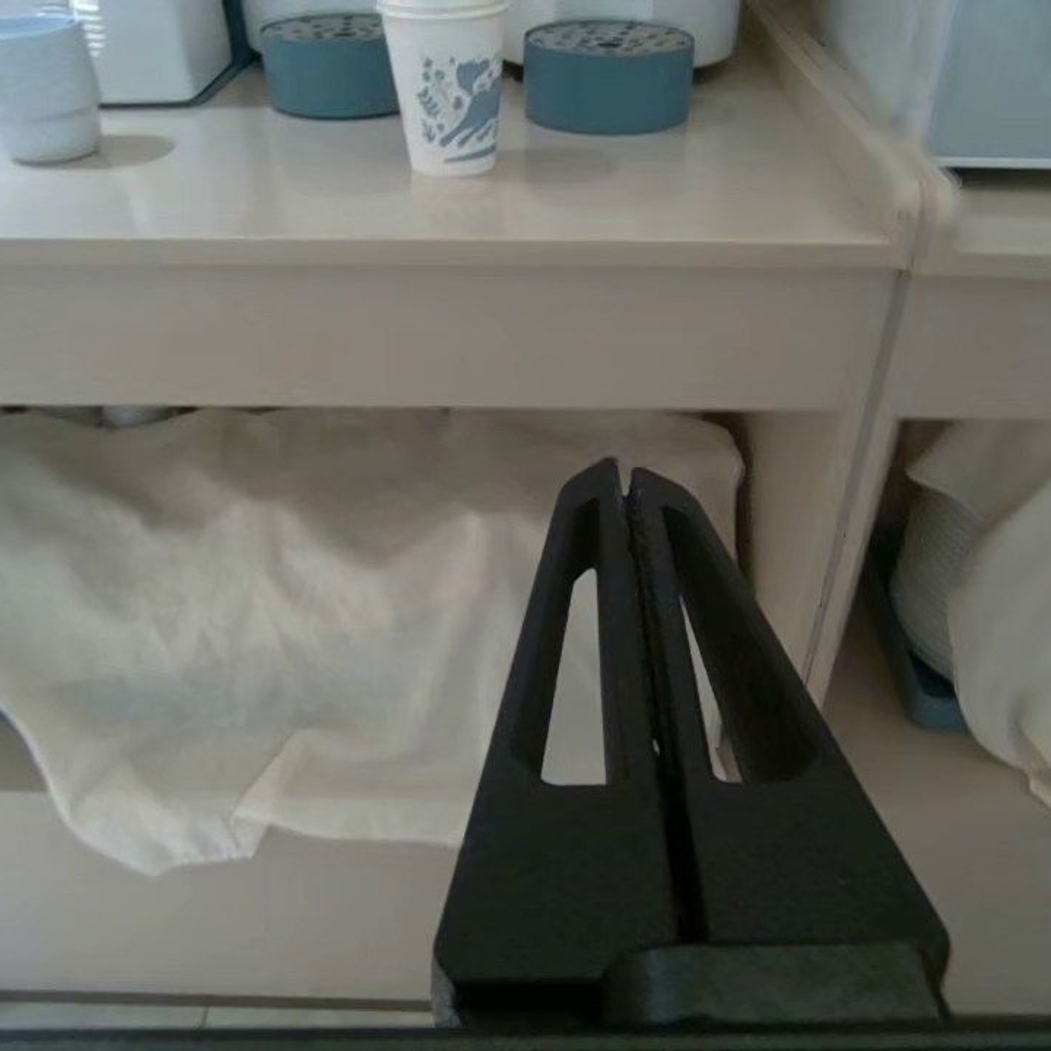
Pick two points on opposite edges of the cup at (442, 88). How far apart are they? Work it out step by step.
True size ≈ 6.2 cm
Edges: (394, 88), (502, 88)
Size in pixels = 502 − 394 = 108 px
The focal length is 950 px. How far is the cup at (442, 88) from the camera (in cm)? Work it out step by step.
Depth = focal length × true size ÷ size in pixels = 950 × 6.2 ÷ 108 = 54.5 cm
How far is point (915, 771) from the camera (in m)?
0.832
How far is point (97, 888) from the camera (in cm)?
89.9
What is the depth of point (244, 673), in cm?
81.7
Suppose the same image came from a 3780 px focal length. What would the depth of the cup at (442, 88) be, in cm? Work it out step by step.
Depth = focal length × true size ÷ size in pixels = 3780 × 6.2 ÷ 108 = 217.0 cm
